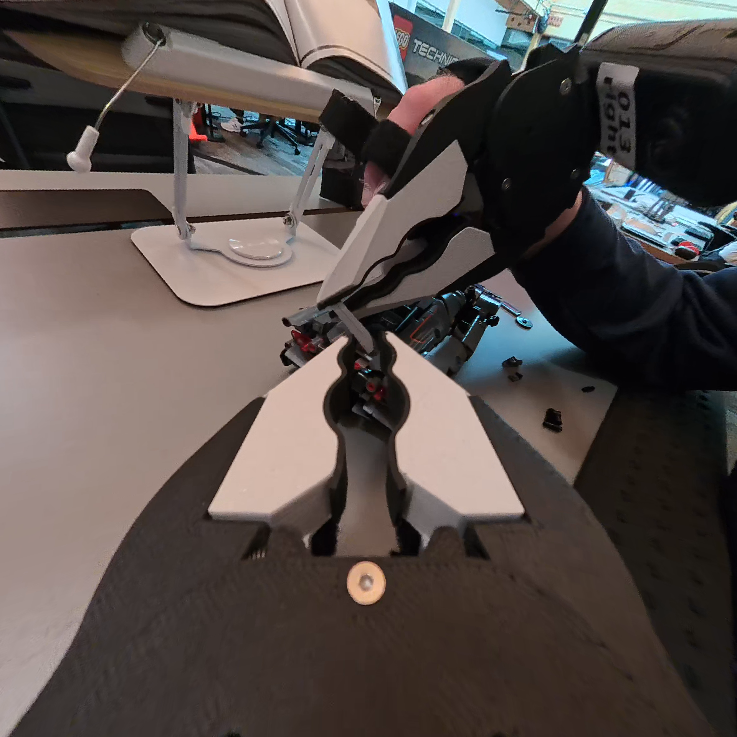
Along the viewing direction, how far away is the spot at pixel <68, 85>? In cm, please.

82.6 cm.

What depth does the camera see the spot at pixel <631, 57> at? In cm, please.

The depth is 11.8 cm.

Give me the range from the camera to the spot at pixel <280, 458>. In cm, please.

Maybe 7.5 cm.

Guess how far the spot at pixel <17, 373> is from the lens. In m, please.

The depth is 0.204 m.

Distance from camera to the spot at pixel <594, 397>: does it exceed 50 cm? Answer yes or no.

no

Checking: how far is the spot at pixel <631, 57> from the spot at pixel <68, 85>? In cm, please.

It's about 131.1 cm.

